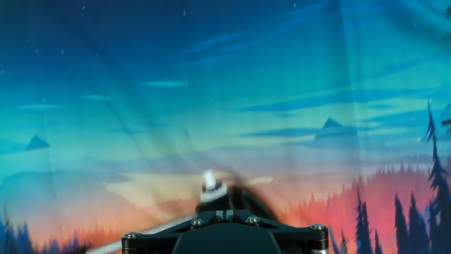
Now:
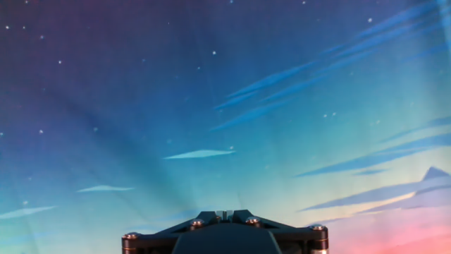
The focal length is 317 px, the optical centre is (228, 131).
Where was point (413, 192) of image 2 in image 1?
[314, 135]
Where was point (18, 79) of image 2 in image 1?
[52, 13]
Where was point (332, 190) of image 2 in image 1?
[255, 124]
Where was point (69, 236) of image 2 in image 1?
[65, 127]
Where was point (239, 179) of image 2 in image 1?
[190, 106]
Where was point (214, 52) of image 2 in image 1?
[184, 13]
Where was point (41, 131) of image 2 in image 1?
[60, 51]
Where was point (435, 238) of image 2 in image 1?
[328, 173]
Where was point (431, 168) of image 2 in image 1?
[329, 118]
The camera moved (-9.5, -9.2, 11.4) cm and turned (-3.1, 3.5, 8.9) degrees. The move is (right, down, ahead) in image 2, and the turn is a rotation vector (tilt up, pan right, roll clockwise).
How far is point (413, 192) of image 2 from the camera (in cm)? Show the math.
Same point in image 1: (314, 135)
Lens distortion: small
Corrected for the turn = (314, 135) rotated by (3.1, -3.5, -8.9) degrees = (292, 106)
Shift in x = 292 - 413 = -121 px
Pixels from centre = 292 - 228 = 64 px
Depth = (focal length * move right - pixels from centre * move ahead) / shift = (317 * (-9.5) - 64 * 11.4) / (-121) = (-3011.5 - 729.6) / (-121) = -3741.1 / (-121) = 30.9 cm
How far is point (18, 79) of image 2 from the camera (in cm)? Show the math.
Same point in image 1: (52, 13)
Lens distortion: small
Corrected for the turn = (52, 13) rotated by (3.1, -3.5, -8.9) degrees = (3, 20)
Shift in y = 20 - 79 = -59 px
Pixels from centre = 20 - 131 = -111 px
Depth = (focal length * move down - pixels from centre * move ahead) / shift = (317 * (-9.2) - (-111) * 11.4) / (-59) = (-2916.4 - (-1265.4)) / (-59) = -1651 / (-59) = 28.0 cm
